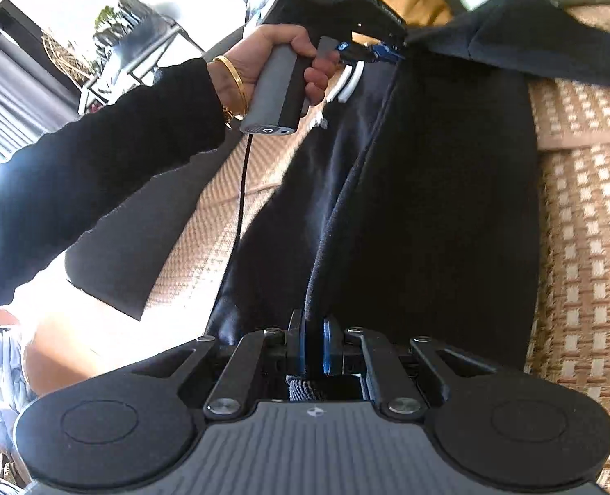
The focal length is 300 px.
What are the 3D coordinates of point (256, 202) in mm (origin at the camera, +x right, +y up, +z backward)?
(-68, 62, -420)

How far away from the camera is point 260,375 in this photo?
2.87 inches

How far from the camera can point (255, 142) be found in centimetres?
60.1

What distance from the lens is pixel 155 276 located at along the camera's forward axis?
553mm

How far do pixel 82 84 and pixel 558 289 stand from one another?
1.67 m

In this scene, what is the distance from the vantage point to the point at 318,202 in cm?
28.3

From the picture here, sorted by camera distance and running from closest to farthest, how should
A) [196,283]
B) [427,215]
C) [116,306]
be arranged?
[427,215]
[196,283]
[116,306]

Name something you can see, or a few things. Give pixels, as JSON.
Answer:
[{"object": "black sleeve", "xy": [102, 150]}, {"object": "gold bangle", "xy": [235, 85]}]

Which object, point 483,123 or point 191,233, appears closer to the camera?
point 483,123

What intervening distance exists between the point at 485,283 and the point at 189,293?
1.227 feet

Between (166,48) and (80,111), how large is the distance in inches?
22.77

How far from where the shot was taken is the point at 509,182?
0.592 ft

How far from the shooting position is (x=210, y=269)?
0.40 metres

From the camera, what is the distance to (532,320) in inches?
5.38

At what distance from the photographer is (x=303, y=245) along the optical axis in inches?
10.31

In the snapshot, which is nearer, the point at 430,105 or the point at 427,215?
the point at 427,215

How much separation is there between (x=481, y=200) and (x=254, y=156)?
0.45 m

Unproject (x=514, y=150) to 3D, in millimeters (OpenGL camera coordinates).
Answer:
(163, 75, -187)
